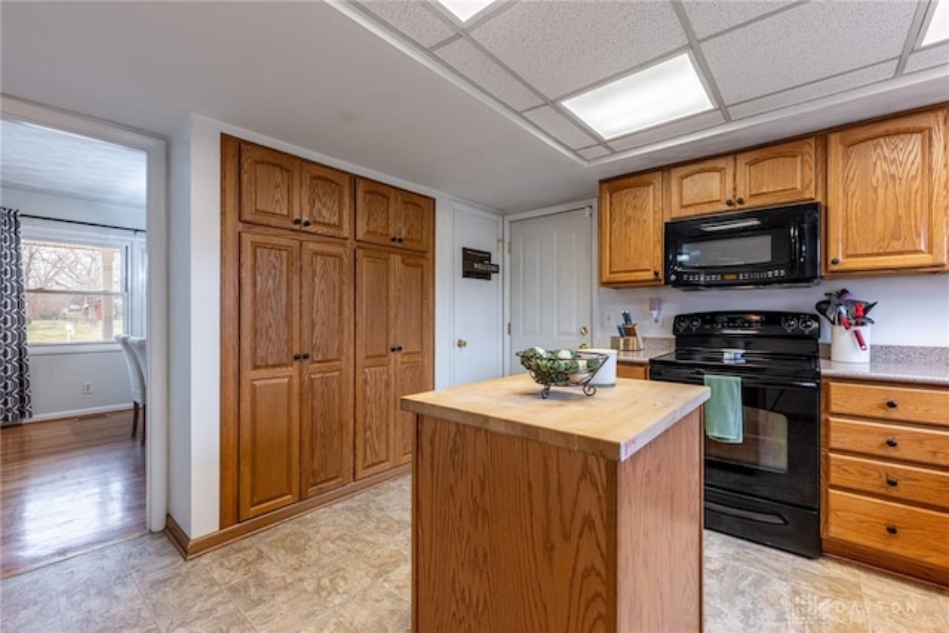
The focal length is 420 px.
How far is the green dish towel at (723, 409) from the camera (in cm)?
219.9
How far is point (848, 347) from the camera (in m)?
2.234
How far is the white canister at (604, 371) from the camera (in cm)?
141.0
